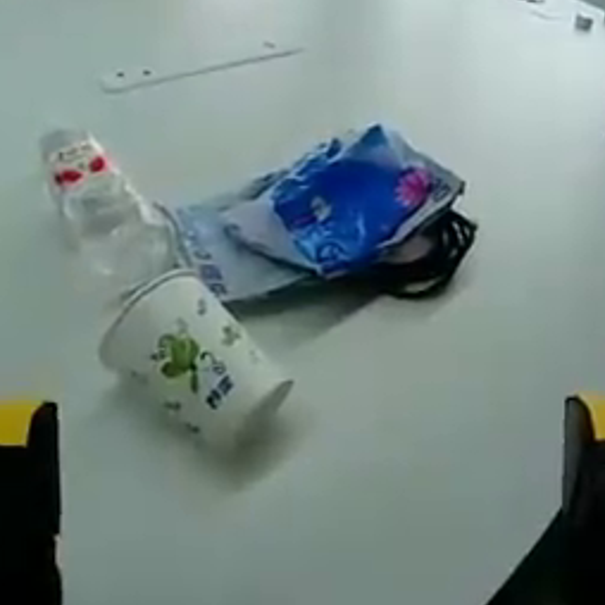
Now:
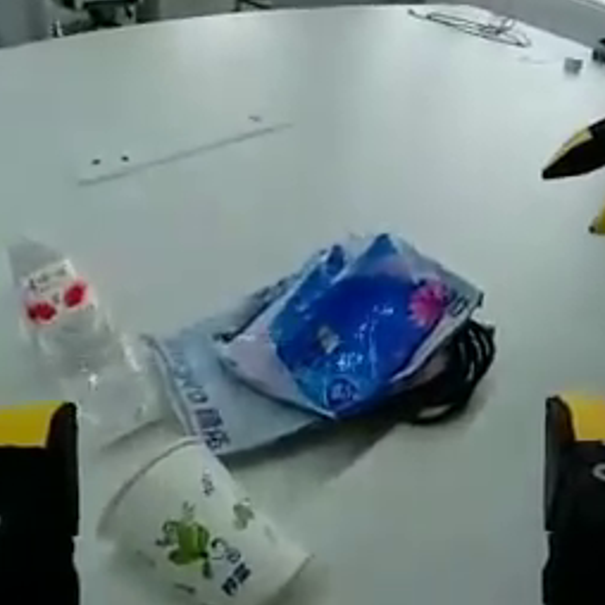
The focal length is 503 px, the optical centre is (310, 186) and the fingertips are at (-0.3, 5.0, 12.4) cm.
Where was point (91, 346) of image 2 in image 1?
[111, 205]
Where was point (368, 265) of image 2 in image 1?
[360, 152]
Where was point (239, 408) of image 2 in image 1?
[238, 267]
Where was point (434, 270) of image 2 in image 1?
[421, 160]
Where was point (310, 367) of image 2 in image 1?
[303, 229]
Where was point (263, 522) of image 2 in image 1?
[249, 347]
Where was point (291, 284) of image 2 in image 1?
[292, 170]
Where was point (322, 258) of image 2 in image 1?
[322, 150]
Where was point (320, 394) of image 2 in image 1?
[310, 251]
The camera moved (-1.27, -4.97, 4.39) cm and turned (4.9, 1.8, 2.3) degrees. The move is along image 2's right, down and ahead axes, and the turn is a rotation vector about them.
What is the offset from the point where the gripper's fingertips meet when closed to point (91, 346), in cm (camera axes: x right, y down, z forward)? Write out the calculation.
In image 1: (111, 205)
Lens distortion: too large to triangulate
Depth by eye ~ 25.8 cm
Right of the camera ~ -12.5 cm
Down from the camera ~ 9.1 cm
From the fingertips = (right, down, depth) - fingertips = (-12.5, 9.1, 25.8) - (-0.3, 5.0, 12.4) = (-12.2, 4.1, 13.4) cm
Would closing now pinch that exact spot? no
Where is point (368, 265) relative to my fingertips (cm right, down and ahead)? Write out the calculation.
In image 1: (360, 152)
Lens distortion: small
Corrected for the turn = (360, 152) rotated by (-4.9, -1.8, -2.3) degrees = (343, 193)
Parallax in y = 193 - 265 = -72 px
Pixels from centre = 193 - 186 = 7 px
Depth = (focal length * move down - pixels from centre * move ahead) / parallax = (503 * (-4.97) - 7 * 4.39) / (-72) = (-2499.91 - 30.73) / (-72) = -2530.64 / (-72) = 35.1 cm
Right of the camera = (x - centre x) * depth / focal length = (368 - 310) * 35.1 / 503 = 4.0 cm
Down from the camera = (y - centre y) * depth / focal length = (265 - 186) * 35.1 / 503 = 5.5 cm
From the fingertips = (right, down, depth) - fingertips = (4.0, 5.5, 35.1) - (-0.3, 5.0, 12.4) = (4.3, 0.5, 22.7) cm
Would closing now pinch that exact spot? no
